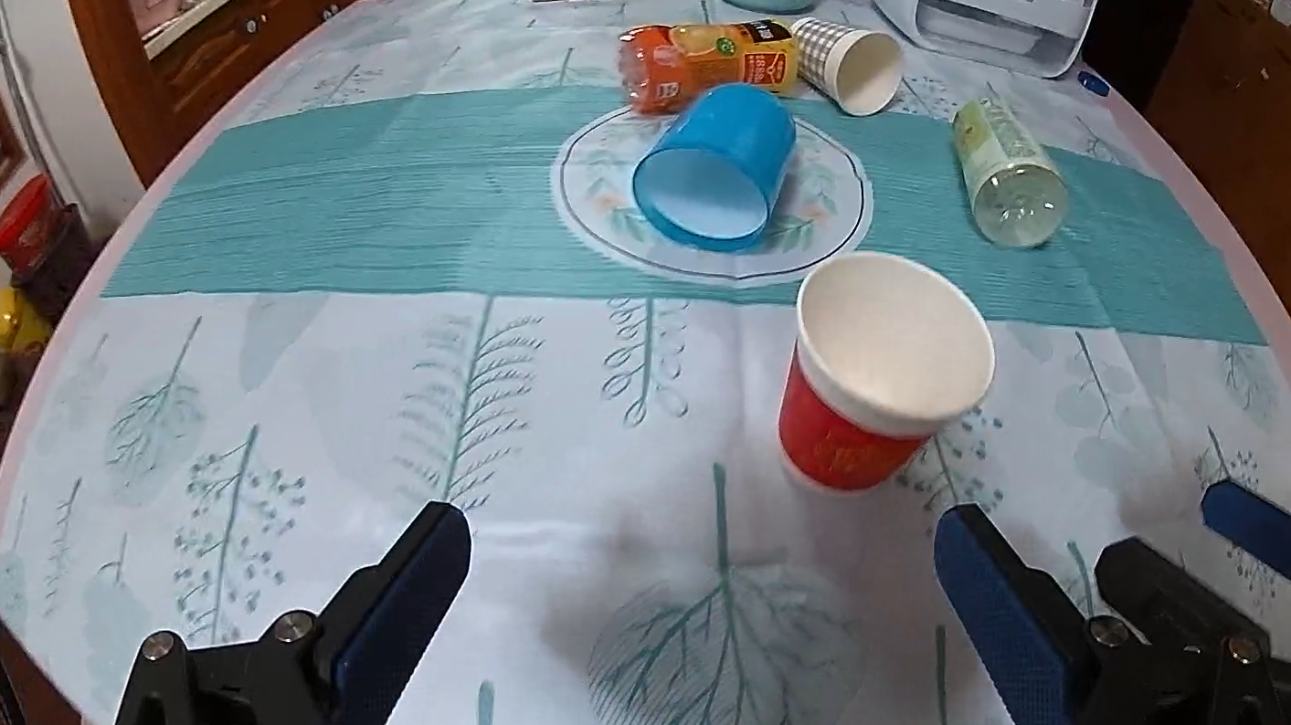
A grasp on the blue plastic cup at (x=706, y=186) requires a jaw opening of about 6.6 cm.
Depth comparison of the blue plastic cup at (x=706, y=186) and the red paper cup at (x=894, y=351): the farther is the blue plastic cup.
